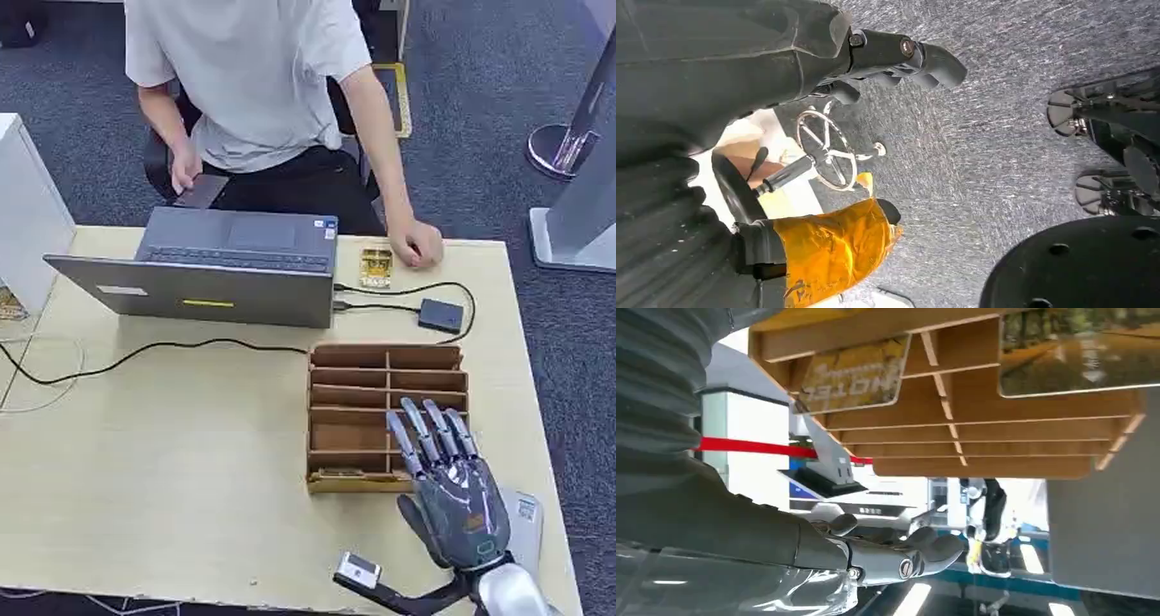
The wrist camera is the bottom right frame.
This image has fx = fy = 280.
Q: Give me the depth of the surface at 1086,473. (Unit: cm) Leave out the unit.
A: 21
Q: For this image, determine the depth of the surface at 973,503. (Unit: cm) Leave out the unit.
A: 188
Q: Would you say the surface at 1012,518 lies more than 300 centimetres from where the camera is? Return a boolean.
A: False
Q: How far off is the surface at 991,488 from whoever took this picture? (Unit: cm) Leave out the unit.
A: 191
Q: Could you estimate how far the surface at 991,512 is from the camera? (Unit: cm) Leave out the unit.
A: 190
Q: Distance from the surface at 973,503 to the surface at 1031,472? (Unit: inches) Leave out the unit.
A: 69
